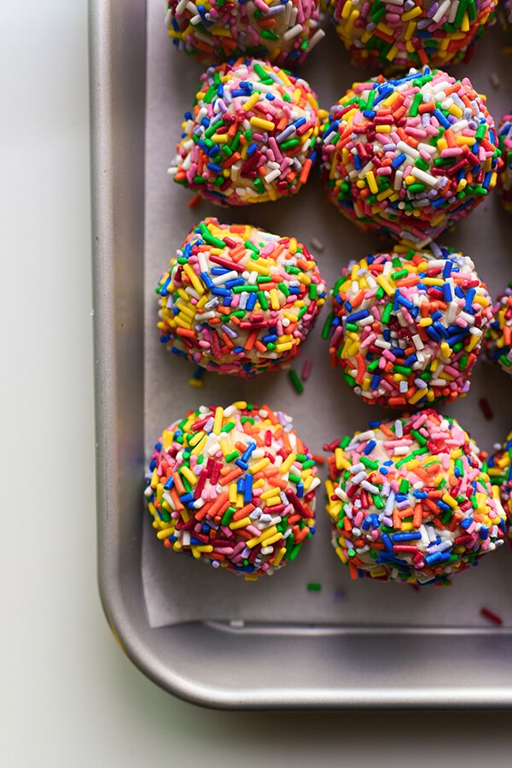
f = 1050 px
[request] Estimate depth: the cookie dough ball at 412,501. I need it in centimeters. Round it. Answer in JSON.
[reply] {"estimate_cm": 23}
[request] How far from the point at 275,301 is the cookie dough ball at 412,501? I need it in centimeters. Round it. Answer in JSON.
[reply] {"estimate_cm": 5}
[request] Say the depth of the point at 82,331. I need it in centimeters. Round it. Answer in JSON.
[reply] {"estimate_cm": 26}
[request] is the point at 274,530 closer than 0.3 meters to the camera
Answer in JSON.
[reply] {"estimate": true}
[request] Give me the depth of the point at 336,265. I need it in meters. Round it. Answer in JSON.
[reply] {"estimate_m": 0.25}
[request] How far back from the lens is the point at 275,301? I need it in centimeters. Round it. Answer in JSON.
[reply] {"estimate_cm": 23}
